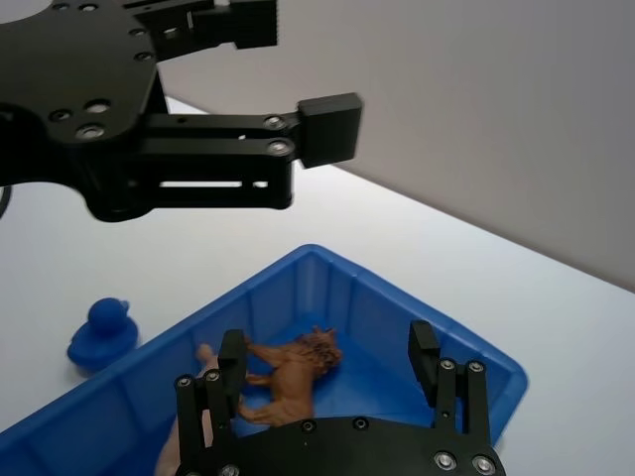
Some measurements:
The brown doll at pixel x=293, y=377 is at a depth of 26.2 centimetres.
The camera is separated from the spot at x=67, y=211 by 46.4 centimetres.
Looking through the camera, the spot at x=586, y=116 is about 35.7 centimetres away.
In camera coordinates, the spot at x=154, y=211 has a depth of 47.1 centimetres.
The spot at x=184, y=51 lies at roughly 16.6 centimetres from the camera.
